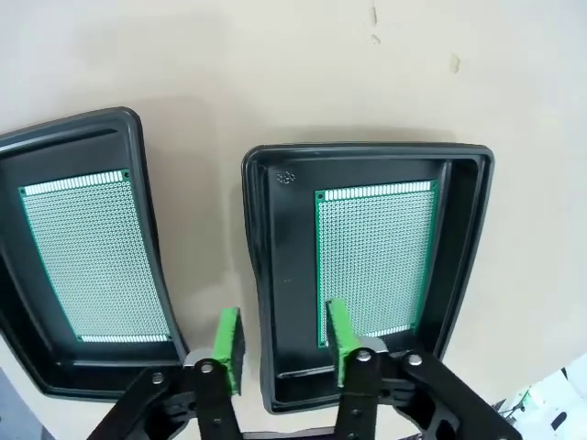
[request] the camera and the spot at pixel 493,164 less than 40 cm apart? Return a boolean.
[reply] true
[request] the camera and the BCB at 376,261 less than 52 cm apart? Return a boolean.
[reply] true
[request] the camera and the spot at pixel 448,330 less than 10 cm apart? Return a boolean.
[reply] false
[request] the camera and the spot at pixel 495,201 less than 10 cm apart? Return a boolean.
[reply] false
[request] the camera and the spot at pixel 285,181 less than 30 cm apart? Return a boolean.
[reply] true
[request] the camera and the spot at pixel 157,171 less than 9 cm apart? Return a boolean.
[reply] false
